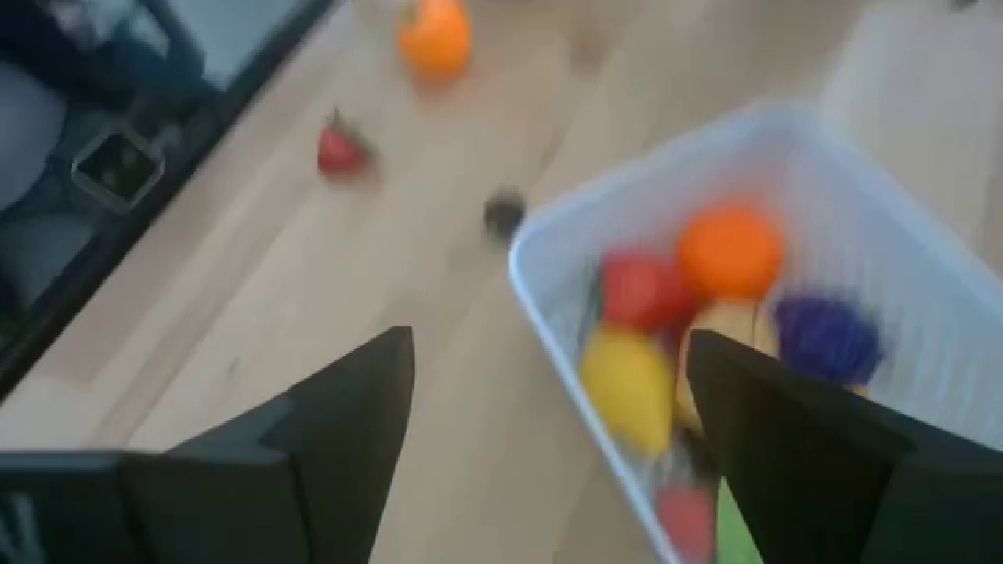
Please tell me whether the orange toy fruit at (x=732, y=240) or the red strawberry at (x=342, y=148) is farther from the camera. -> the red strawberry
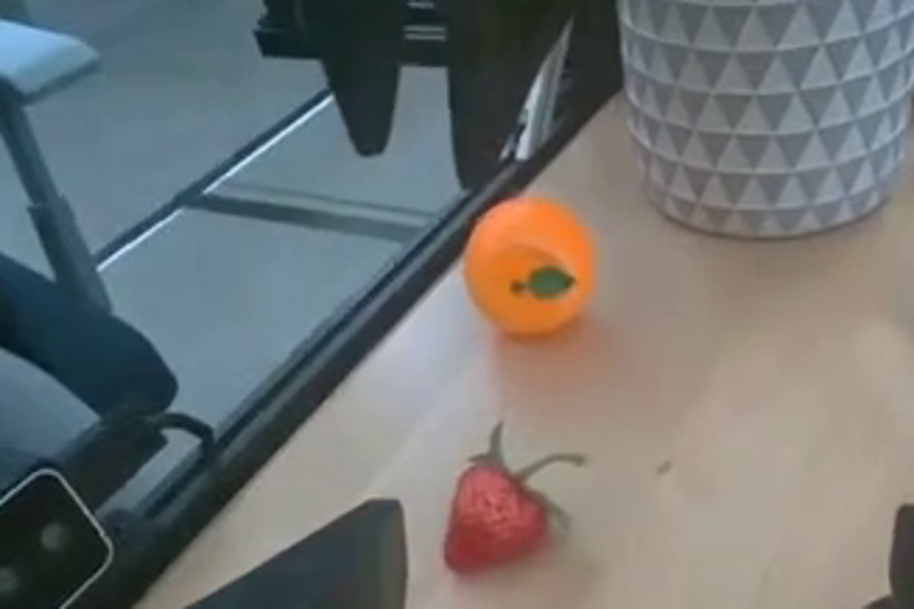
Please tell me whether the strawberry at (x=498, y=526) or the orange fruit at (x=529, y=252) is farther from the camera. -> the orange fruit
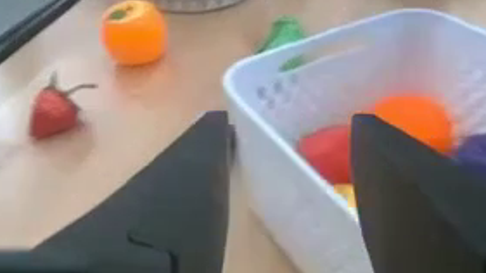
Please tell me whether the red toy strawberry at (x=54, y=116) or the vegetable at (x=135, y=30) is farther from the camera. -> the vegetable
